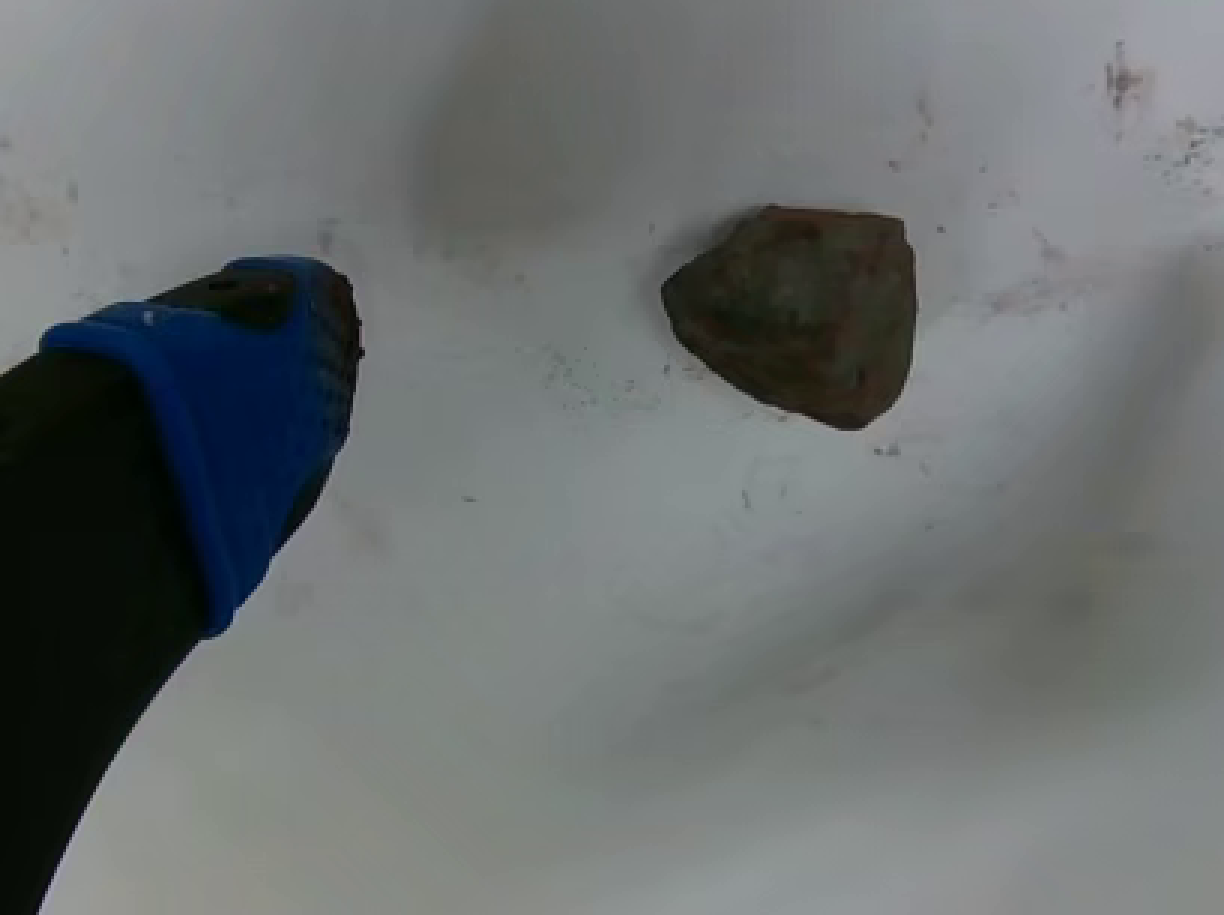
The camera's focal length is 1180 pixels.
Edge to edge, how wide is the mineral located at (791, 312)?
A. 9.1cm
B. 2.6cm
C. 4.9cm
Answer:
B. 2.6cm
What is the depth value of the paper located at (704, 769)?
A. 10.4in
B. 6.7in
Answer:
B. 6.7in
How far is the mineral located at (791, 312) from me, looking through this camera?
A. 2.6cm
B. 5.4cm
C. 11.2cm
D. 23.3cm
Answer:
C. 11.2cm
